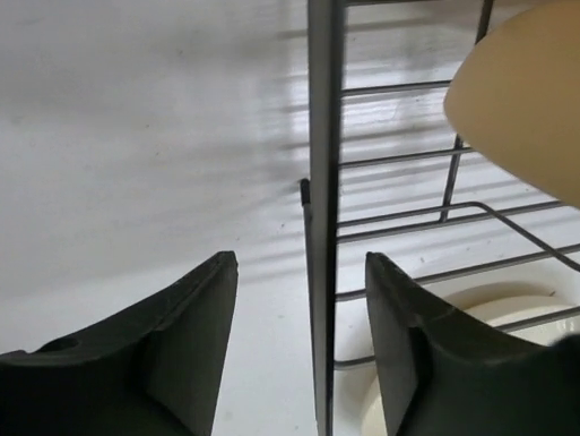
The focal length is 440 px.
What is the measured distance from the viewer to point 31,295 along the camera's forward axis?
0.21 m

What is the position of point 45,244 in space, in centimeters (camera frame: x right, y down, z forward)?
(-10.5, 1.1, 19.6)

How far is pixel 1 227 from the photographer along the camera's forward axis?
0.19m

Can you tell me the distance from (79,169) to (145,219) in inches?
1.36

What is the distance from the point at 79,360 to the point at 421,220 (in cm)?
20.3

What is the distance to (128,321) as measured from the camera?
90mm

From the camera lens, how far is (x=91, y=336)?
0.264 feet

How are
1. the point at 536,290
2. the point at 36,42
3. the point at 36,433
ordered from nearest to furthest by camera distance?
1. the point at 36,433
2. the point at 36,42
3. the point at 536,290

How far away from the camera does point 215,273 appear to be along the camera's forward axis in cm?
12.1

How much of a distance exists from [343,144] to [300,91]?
33mm

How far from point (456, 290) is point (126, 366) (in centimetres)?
25.6

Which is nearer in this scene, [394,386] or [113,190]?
[394,386]

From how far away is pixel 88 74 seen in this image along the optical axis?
15.6 centimetres

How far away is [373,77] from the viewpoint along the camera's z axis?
17.9cm

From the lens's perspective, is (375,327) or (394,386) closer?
(394,386)

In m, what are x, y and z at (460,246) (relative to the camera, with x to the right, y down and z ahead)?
(0.101, 0.017, 0.257)

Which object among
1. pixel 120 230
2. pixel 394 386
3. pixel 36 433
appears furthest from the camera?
pixel 120 230

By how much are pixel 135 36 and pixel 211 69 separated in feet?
0.09

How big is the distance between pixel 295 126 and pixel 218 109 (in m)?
0.03

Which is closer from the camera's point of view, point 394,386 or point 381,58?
point 394,386

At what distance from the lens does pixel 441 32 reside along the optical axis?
0.564 feet

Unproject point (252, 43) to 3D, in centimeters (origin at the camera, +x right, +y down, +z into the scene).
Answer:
(-1.3, -6.3, 16.1)

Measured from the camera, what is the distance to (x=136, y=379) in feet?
0.23
